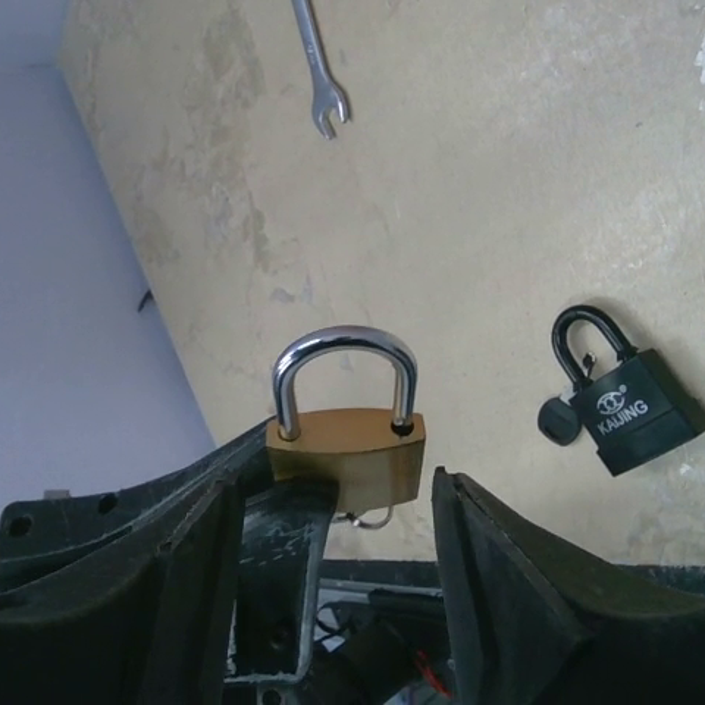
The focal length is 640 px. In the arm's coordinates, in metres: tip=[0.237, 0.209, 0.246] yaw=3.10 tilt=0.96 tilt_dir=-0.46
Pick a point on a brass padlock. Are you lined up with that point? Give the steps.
Brass padlock: pixel (356, 447)
Going straight down, the gripper lands at: (339, 473)
Offset right in the image ~ 0.002 m
Offset up in the image ~ 0.007 m
Image right, in the arm's axes = (cos(yaw), sin(yaw)) = (cos(3.10), sin(3.10)) = (-0.999, 0.042)
Image up, in the arm's axes = (-sin(yaw), cos(yaw)) = (-0.042, -0.999)
Move = offset right * image right + offset up * image up = 0.002 * (-0.999, 0.042) + 0.007 * (-0.042, -0.999) = (-0.002, -0.007) m
Target = tip + move = (0.237, 0.209) + (-0.002, -0.007) = (0.235, 0.202) m
Distance to move = sqrt((-0.002)**2 + (-0.007)**2) = 0.007 m
Lined up (within 0.02 m)? 0.007 < 0.02, so yes
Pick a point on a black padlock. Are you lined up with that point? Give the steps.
Black padlock: pixel (641, 414)
Going straight down, the gripper lands at: (339, 473)
Offset right in the image ~ -0.026 m (measured in the arm's xy plane; from this camera angle, the point appears right of the landing spot)
Offset up in the image ~ -0.075 m (measured in the arm's xy plane; from this camera angle, the point appears above the landing spot)
Image right, in the arm's axes = (cos(yaw), sin(yaw)) = (cos(3.10), sin(3.10)) = (-0.999, 0.042)
Image up, in the arm's axes = (-sin(yaw), cos(yaw)) = (-0.042, -0.999)
Move = offset right * image right + offset up * image up = -0.026 * (-0.999, 0.042) + (-0.075) * (-0.042, -0.999) = (0.029, 0.074) m
Target = tip + move = (0.237, 0.209) + (0.029, 0.074) = (0.266, 0.283) m
Distance to move = sqrt(0.029**2 + 0.074**2) = 0.079 m
Lined up (within 0.02 m)? 0.079 >= 0.02, so no
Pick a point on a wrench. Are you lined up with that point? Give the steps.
Wrench: pixel (329, 102)
Going straight down, the gripper lands at: (339, 473)
Offset right in the image ~ -0.288 m
Offset up in the image ~ 0.048 m
Image right, in the arm's axes = (cos(yaw), sin(yaw)) = (cos(3.10), sin(3.10)) = (-0.999, 0.042)
Image up, in the arm's axes = (-sin(yaw), cos(yaw)) = (-0.042, -0.999)
Move = offset right * image right + offset up * image up = -0.288 * (-0.999, 0.042) + 0.048 * (-0.042, -0.999) = (0.286, -0.060) m
Target = tip + move = (0.237, 0.209) + (0.286, -0.060) = (0.523, 0.149) m
Distance to move = sqrt(0.286**2 + (-0.060)**2) = 0.292 m
Lined up (within 0.02 m)? 0.292 >= 0.02, so no
